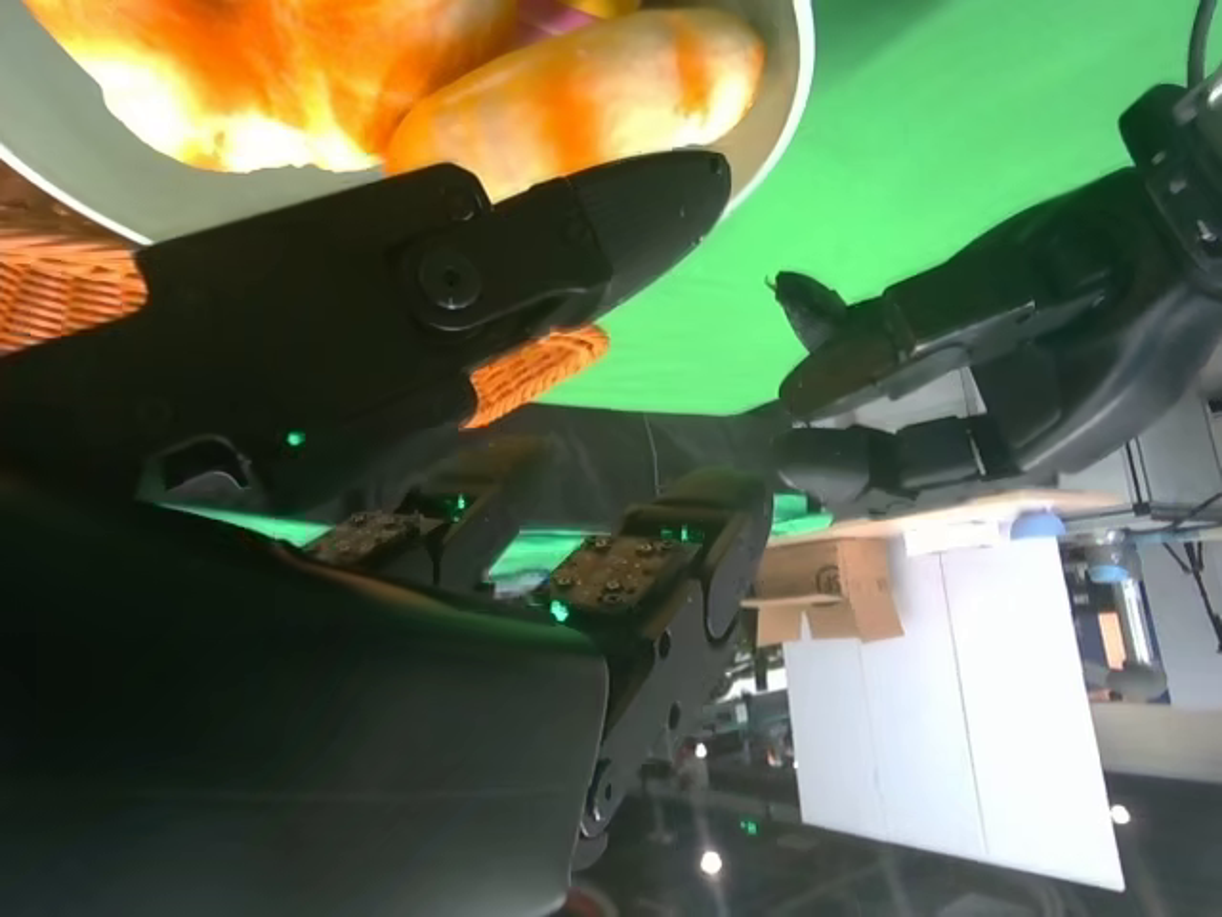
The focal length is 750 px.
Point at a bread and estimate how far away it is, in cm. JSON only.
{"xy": [573, 86], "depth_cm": 16.0}
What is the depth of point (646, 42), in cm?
16.4
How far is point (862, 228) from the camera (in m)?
0.461
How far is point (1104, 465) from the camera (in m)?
2.213
